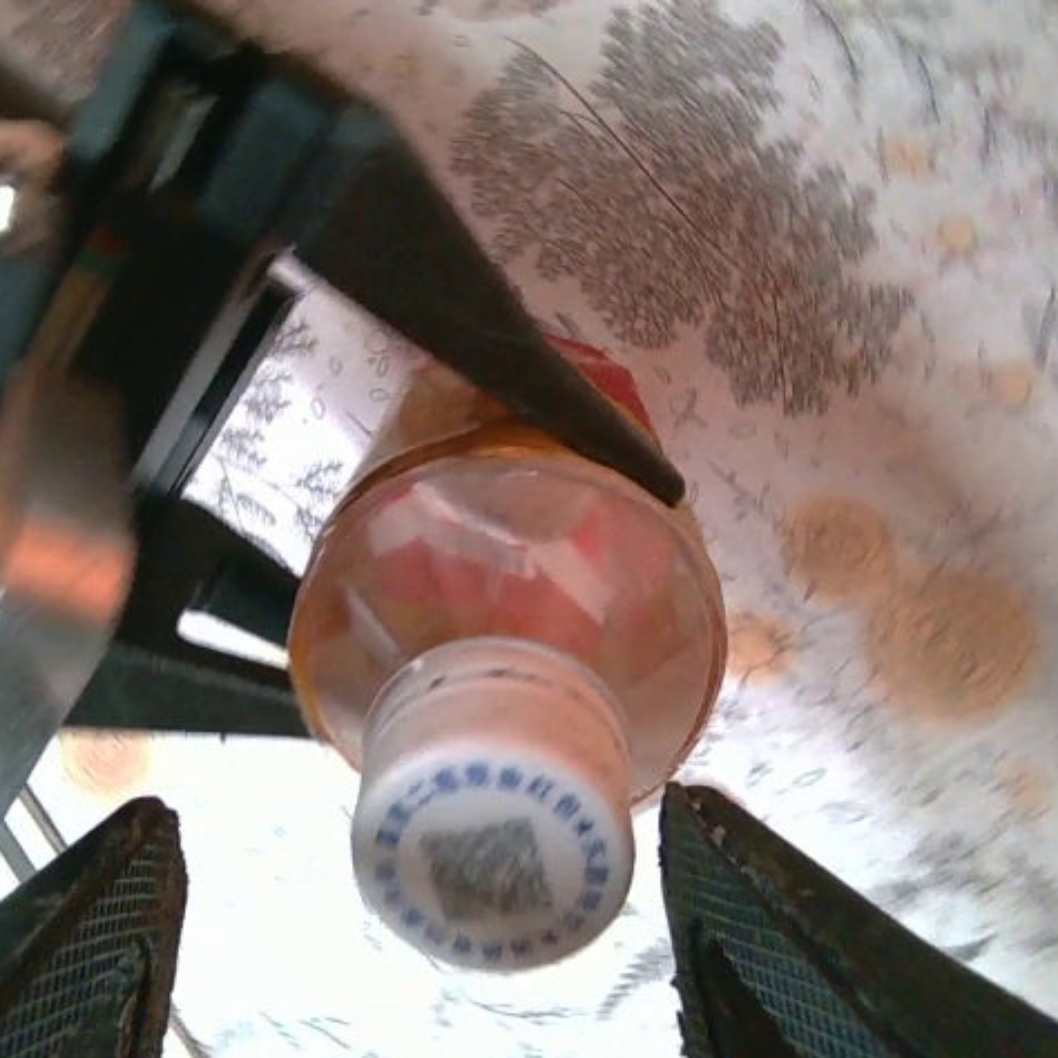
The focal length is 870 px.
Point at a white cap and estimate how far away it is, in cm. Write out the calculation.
Position in the image: (492, 835)
Edges: (493, 639), (493, 969)
Apparent size = 969 − 639 = 330 px
Physical size ≈ 3.5 cm
Depth = focal length × physical size / apparent size = 870 × 3.5 / 330 = 9.2 cm
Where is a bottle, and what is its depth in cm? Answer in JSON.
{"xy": [496, 731], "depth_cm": 8.4}
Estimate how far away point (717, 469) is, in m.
0.264
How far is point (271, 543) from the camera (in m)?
0.287
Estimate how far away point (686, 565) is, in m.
0.123
